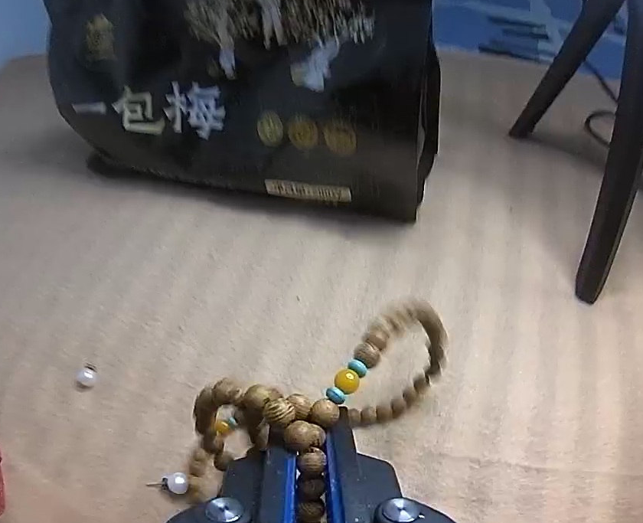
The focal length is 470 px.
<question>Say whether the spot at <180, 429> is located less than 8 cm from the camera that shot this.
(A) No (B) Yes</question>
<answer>(A) No</answer>
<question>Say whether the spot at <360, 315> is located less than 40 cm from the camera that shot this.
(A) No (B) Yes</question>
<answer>(B) Yes</answer>
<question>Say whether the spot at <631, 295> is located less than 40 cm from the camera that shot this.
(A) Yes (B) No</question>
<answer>(A) Yes</answer>
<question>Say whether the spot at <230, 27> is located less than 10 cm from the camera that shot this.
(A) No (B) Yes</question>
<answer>(A) No</answer>
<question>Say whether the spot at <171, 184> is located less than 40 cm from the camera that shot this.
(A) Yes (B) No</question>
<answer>(A) Yes</answer>
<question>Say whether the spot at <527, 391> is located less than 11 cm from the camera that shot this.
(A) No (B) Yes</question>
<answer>(A) No</answer>
